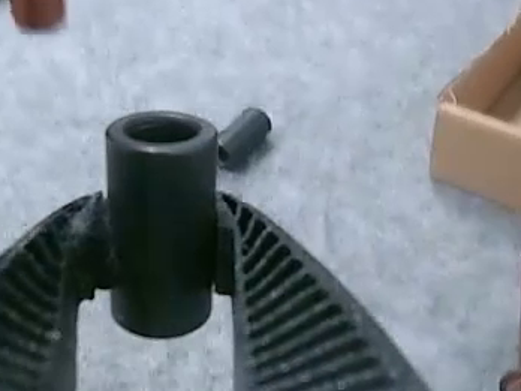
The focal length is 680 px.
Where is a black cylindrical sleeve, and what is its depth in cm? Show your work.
Location: (160, 222)
Edges: (161, 113), (161, 337)
Size in pixels = 337 - 113 = 224 px
True size ≈ 4.1 cm
Distance from the camera = focal length * true size / size in pixels = 680 * 4.1 / 224 = 12.4 cm
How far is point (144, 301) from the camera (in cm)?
12.1
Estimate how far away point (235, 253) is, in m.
0.112
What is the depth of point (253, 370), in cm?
8.9
